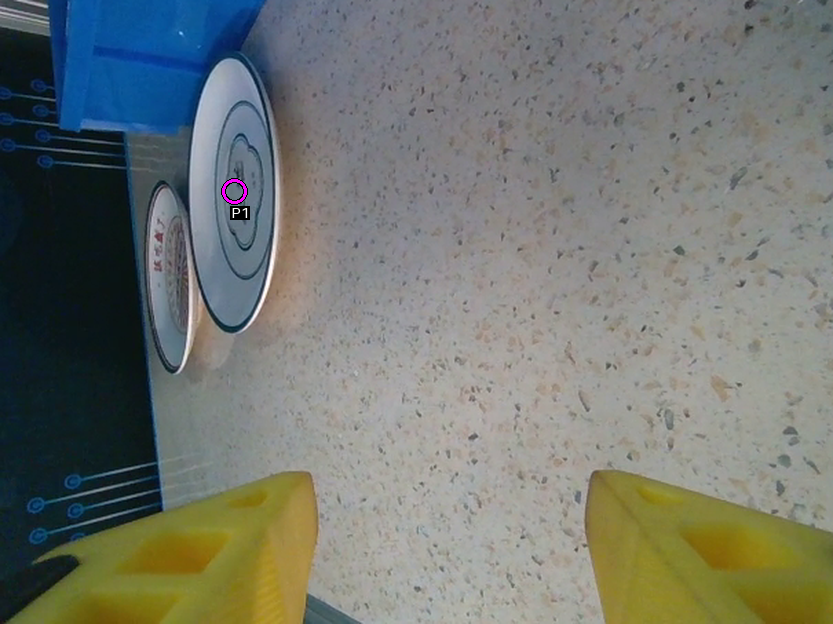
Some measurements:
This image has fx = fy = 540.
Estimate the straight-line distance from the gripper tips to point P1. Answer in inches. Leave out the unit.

13.2

